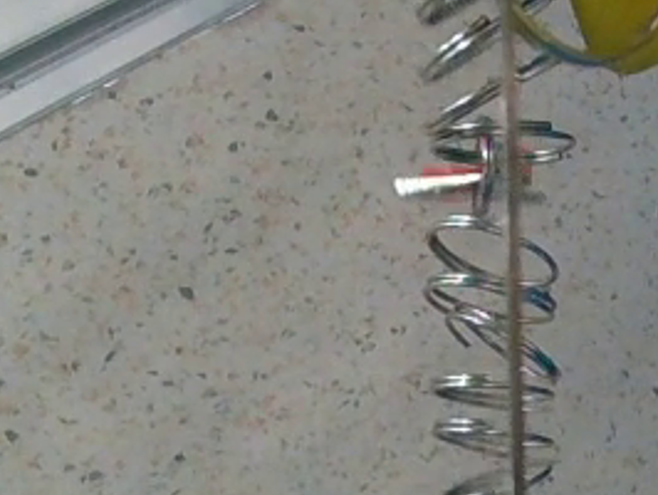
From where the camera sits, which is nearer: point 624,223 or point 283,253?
point 283,253

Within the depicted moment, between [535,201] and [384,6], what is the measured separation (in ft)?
0.279

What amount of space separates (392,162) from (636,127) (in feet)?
0.344

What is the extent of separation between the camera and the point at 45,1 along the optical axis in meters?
0.302

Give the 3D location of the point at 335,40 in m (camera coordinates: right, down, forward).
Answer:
(0.003, -0.068, 0.330)

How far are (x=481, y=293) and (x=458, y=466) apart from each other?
0.060 metres

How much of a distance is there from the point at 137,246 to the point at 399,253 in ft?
0.272

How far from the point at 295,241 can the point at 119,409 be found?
7.3cm

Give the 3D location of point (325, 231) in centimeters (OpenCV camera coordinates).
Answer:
(-0.1, -0.5, 31.8)

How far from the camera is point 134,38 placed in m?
0.308

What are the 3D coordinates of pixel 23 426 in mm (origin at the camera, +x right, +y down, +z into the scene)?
(-82, 50, 280)

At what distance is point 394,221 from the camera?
326mm

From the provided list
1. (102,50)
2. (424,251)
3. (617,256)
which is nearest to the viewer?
(102,50)

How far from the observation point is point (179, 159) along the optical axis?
30.6cm

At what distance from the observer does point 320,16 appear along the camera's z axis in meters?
0.329

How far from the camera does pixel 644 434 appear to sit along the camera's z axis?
1.129 feet

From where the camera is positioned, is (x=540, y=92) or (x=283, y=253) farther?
(x=540, y=92)

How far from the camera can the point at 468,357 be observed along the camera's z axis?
0.326 meters

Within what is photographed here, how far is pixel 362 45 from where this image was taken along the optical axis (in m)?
0.332

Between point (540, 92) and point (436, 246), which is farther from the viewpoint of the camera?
point (540, 92)

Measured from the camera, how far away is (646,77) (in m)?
0.370

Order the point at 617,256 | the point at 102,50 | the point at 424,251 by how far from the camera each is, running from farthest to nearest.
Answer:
1. the point at 617,256
2. the point at 424,251
3. the point at 102,50
